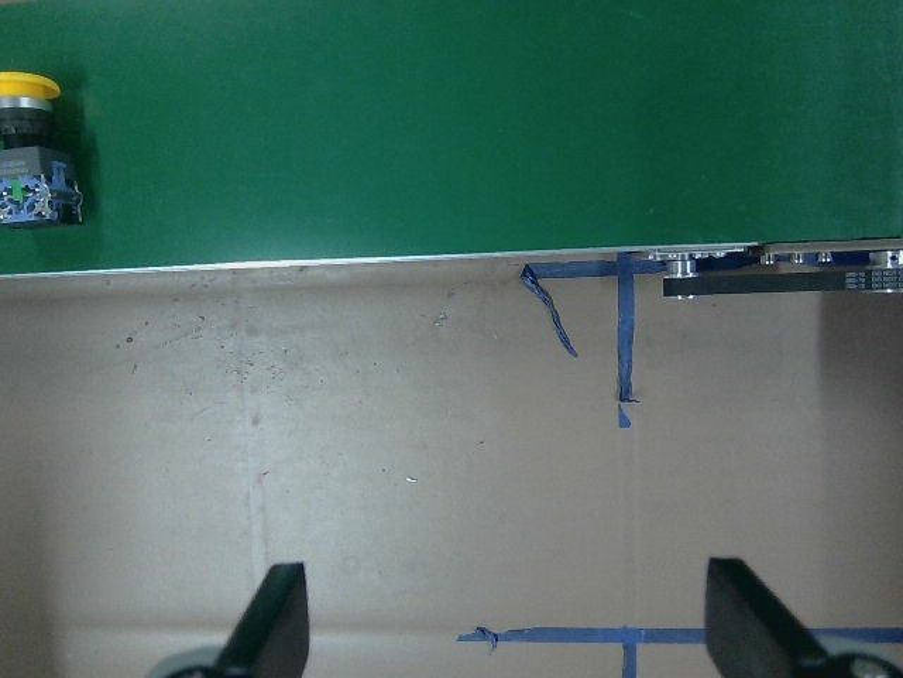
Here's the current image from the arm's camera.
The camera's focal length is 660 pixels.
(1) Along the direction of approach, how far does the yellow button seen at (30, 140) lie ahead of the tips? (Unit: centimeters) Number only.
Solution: 20.0
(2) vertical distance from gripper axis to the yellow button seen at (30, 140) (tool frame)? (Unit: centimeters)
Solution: up: 14.1
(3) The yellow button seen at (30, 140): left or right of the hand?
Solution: left
